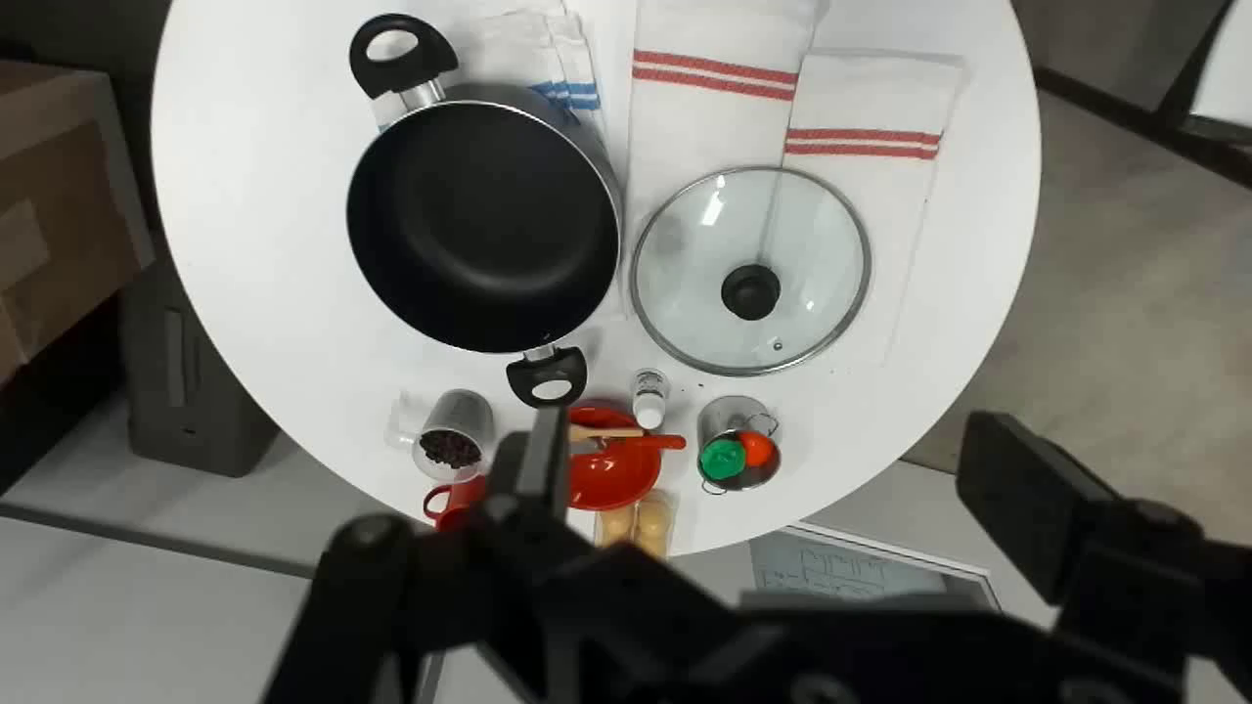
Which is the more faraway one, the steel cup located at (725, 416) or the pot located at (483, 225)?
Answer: The steel cup is further.
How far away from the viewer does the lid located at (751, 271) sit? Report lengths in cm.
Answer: The camera is 73 centimeters from the lid located at (751, 271).
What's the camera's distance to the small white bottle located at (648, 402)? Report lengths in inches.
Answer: Roughly 32 inches from the viewpoint.
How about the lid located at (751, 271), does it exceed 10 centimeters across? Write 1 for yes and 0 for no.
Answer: 1
